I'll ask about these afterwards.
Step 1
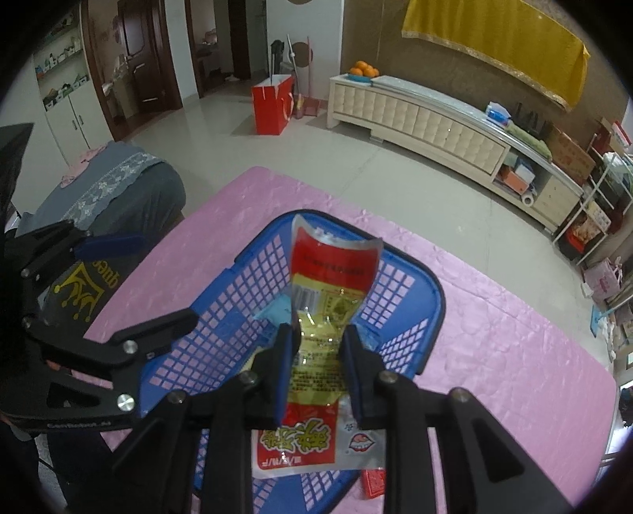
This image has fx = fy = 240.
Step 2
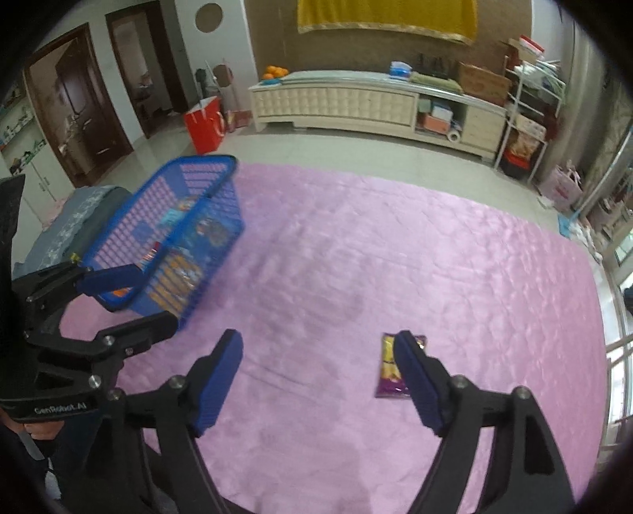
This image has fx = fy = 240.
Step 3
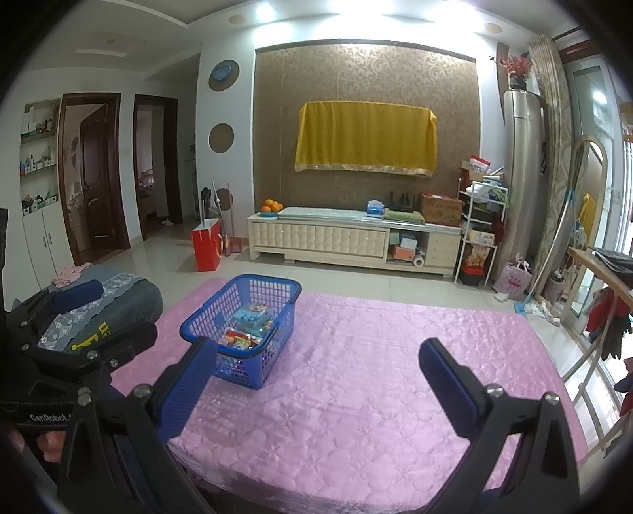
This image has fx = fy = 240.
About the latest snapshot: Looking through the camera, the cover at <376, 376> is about 0.465 metres away.
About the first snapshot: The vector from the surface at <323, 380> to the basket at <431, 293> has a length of 0.132 metres.
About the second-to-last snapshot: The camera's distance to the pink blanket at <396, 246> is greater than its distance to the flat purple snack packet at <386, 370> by 0.107 metres.
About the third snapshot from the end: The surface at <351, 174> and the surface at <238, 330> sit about 1.116 metres from each other.
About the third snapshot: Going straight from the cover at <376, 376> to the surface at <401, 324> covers 0.209 metres.
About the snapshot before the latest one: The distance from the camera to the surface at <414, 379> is 0.085 metres.
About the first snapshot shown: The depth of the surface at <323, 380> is 0.112 metres.
